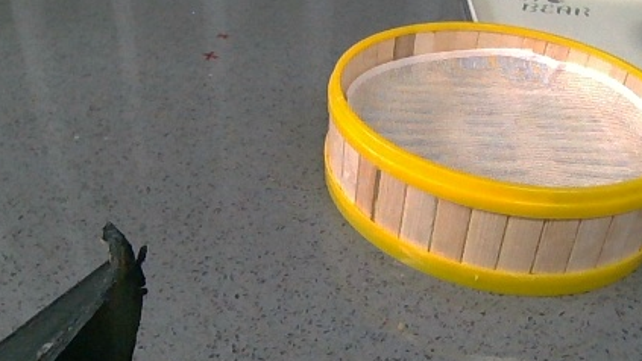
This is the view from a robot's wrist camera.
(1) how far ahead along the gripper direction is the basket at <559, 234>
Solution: 6.2 in.
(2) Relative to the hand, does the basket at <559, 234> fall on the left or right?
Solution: Right.
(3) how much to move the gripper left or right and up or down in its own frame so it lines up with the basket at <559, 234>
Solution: 4.0 in right, 4.5 in down.
